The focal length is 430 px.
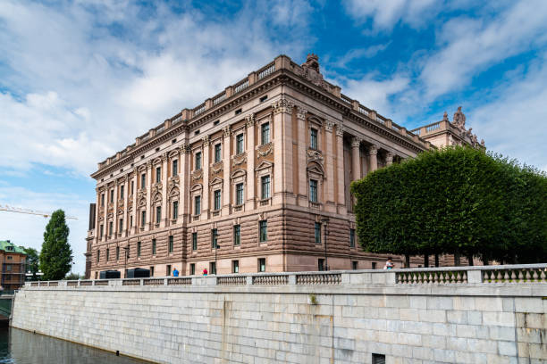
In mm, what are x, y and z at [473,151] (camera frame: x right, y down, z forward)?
(13088, -2020, 28172)

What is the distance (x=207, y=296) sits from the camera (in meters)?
25.0

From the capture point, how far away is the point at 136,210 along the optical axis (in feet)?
184

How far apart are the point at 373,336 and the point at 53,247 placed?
71105 millimetres

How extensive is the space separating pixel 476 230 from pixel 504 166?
374 inches

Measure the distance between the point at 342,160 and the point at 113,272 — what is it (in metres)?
23.9

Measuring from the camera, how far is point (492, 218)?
2639cm

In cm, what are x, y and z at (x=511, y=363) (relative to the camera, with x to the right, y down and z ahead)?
(749, 572, 1352)

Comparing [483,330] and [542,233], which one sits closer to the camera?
[483,330]

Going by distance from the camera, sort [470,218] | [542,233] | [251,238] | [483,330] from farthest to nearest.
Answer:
1. [251,238]
2. [542,233]
3. [470,218]
4. [483,330]

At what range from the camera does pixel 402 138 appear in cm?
5234

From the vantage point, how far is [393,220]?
29297mm

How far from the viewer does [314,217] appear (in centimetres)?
3753

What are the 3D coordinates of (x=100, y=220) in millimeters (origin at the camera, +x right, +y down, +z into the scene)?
(-26874, 6041, 66812)

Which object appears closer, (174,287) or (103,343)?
(174,287)

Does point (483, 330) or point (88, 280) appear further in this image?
point (88, 280)

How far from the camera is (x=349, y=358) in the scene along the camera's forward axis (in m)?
17.8

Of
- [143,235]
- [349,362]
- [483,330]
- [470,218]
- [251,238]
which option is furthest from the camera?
[143,235]

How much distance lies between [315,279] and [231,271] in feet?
66.1

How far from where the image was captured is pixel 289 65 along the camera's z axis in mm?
37375

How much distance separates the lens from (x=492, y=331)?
14.1m

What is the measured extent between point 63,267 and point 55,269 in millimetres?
1476

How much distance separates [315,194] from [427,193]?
1294 centimetres
